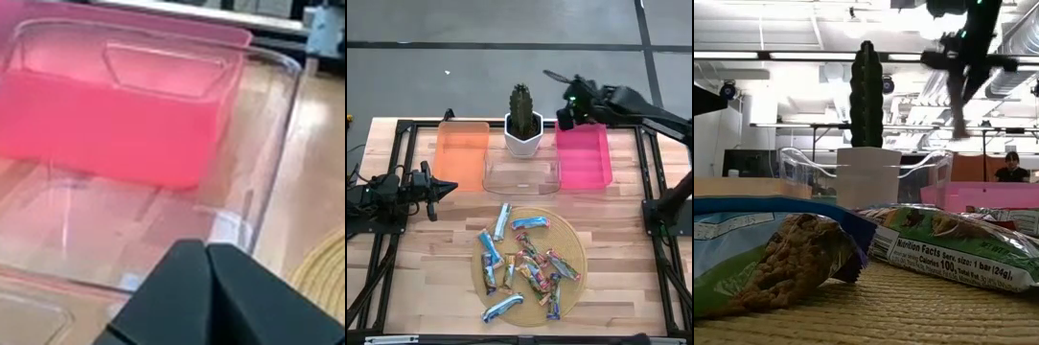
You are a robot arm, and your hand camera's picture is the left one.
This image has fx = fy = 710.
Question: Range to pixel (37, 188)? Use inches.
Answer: 18 in.

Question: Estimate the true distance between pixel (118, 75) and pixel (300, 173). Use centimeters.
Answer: 16 cm.

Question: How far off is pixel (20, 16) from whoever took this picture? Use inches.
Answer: 22 in.

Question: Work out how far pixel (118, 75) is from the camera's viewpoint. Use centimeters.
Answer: 56 cm.

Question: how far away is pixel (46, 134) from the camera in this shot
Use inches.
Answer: 19 in.

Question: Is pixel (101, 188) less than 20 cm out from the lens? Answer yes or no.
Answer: No.

